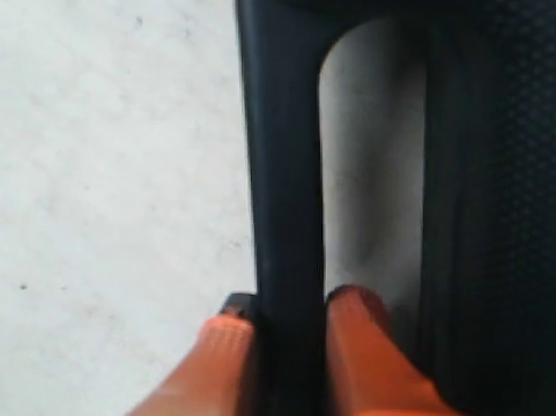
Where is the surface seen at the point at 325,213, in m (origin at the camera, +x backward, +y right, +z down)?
(-0.133, 0.011, 0.001)

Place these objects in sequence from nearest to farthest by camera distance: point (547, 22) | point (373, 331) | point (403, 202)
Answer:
point (547, 22)
point (373, 331)
point (403, 202)

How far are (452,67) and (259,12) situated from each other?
3.1 centimetres

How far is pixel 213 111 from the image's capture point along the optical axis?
126 millimetres

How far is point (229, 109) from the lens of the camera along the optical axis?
125 mm

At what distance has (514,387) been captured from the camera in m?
0.100

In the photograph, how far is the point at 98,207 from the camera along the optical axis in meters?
0.134

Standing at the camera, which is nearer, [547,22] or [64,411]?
[547,22]

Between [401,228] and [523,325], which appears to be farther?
[401,228]

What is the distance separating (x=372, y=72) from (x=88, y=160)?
67 mm

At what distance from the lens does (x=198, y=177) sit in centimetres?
13.1

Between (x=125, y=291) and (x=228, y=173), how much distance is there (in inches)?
1.57

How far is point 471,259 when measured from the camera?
0.093 metres

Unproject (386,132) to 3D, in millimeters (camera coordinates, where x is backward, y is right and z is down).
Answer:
(-126, 24, -17)

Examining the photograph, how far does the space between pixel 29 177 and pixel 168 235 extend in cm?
3.4

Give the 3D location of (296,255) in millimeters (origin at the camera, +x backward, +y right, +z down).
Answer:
(-97, 3, 8)

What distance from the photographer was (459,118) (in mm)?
88

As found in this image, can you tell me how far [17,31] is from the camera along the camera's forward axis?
12.1 centimetres

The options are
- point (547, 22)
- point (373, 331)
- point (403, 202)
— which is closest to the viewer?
point (547, 22)

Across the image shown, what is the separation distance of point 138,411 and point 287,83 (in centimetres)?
5.0

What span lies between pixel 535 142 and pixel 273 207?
4.1cm

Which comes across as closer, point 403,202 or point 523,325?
point 523,325

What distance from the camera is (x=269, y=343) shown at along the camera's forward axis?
0.104 m
